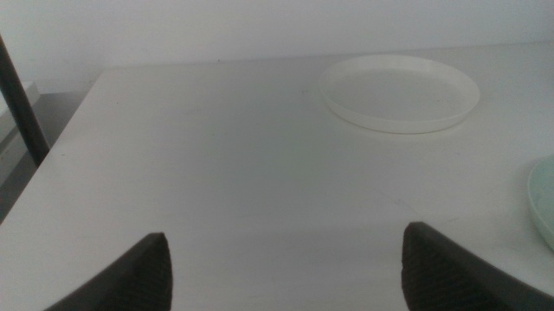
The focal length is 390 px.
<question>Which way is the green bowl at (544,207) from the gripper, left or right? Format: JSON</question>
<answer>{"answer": "right"}</answer>
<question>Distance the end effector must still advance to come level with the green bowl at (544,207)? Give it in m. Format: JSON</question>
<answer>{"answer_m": 0.190}</answer>
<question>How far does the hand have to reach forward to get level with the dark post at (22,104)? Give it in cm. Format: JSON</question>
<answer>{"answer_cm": 27.9}</answer>
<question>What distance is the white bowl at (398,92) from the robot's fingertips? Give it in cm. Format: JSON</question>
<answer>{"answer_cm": 43.6}</answer>
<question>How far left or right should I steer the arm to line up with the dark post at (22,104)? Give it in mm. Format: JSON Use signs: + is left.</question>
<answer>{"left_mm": 254}</answer>
